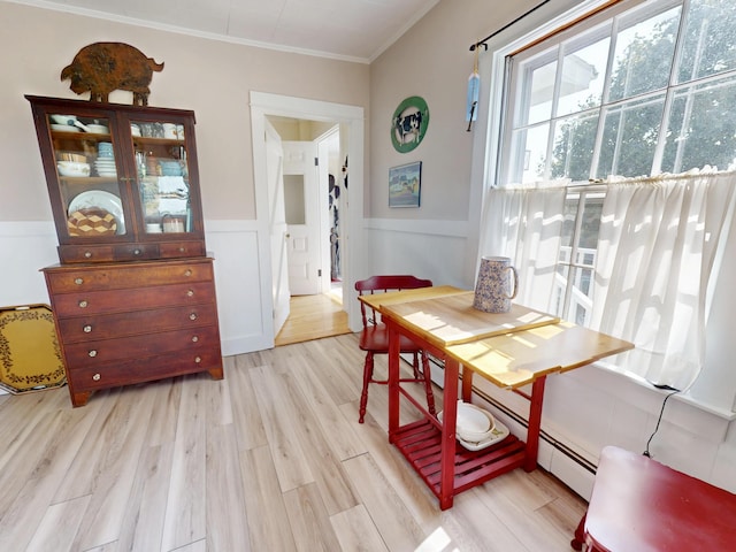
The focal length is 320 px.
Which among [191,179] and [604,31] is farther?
[191,179]

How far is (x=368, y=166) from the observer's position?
2893 mm

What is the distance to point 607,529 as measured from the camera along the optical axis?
2.36 feet

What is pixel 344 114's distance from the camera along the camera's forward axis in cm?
273

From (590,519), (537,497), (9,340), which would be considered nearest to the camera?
(590,519)

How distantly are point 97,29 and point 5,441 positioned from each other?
243 cm

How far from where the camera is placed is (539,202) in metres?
1.44

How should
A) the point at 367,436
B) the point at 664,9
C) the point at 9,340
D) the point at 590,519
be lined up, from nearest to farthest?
the point at 590,519, the point at 664,9, the point at 367,436, the point at 9,340

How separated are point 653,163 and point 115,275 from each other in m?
2.63

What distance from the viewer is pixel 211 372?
7.41 feet

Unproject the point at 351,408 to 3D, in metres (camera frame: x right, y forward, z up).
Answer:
(-0.10, 1.96, -0.81)

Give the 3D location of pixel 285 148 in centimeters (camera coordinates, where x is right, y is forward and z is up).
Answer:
(-102, 397, 157)

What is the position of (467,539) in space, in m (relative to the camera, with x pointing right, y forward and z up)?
(0.36, 1.17, -0.96)

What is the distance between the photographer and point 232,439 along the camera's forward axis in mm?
1684

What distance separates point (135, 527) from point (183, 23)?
9.18 feet

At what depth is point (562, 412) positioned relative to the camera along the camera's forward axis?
1.40 metres

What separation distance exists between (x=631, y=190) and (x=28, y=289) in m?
3.34

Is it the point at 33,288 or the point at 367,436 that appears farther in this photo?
the point at 33,288

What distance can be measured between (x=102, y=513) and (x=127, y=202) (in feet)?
5.33

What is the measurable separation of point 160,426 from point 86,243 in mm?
1168

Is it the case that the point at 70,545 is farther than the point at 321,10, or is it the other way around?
the point at 321,10

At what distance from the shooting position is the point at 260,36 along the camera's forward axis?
229 cm

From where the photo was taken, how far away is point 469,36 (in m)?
1.72
